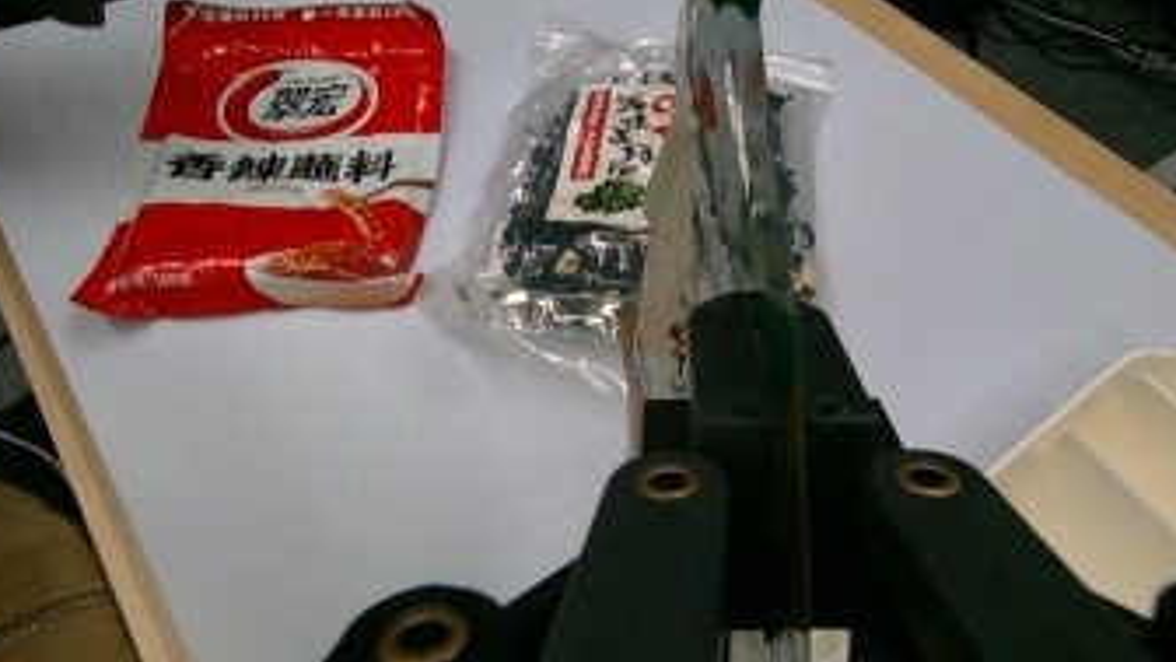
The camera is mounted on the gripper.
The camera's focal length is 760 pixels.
Measured across, the red packet @ (x=288, y=141) comes to 15.3 cm.
The red packet @ (x=288, y=141) sits 41.1 cm from the camera.
